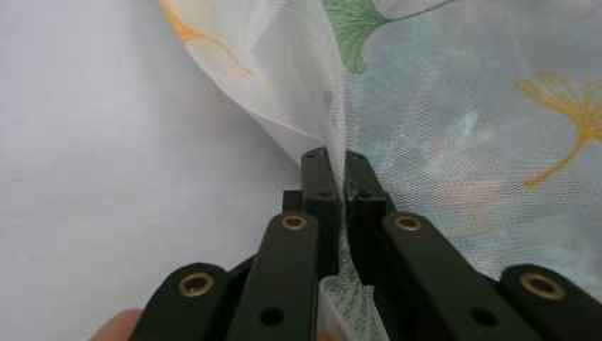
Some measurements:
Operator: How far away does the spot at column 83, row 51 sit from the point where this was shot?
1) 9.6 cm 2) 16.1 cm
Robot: 2
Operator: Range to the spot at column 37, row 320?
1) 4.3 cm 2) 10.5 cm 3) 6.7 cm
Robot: 2
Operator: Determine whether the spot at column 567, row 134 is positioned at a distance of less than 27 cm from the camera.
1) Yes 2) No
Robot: 1
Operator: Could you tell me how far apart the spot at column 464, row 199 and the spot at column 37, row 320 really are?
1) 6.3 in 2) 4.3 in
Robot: 1
